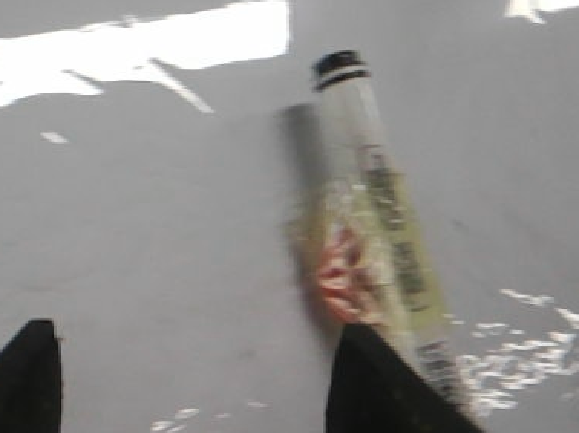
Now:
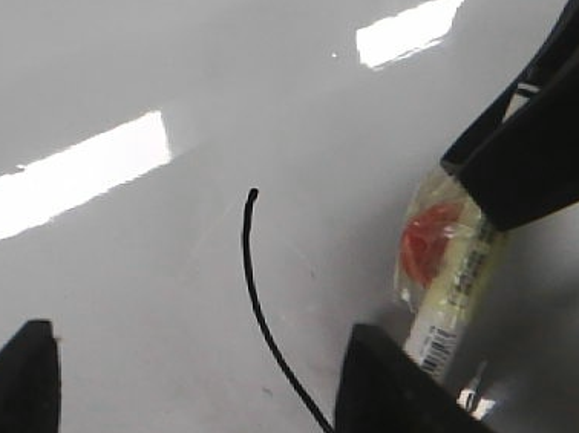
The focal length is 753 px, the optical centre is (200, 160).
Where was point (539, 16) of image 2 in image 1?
out of view
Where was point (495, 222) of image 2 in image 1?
moved
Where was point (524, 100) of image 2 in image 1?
moved
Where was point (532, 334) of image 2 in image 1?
out of view
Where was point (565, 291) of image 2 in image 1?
out of view
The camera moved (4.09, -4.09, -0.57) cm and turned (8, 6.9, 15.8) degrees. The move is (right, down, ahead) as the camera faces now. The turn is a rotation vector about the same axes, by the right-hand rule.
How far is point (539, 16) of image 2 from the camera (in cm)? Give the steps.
In image 1: out of view, so can't triangulate
Depth by eye ≈ 39.5 cm
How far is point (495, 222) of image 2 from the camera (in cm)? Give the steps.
In image 1: it moved, so can't triangulate
Depth by eye ≈ 21.5 cm
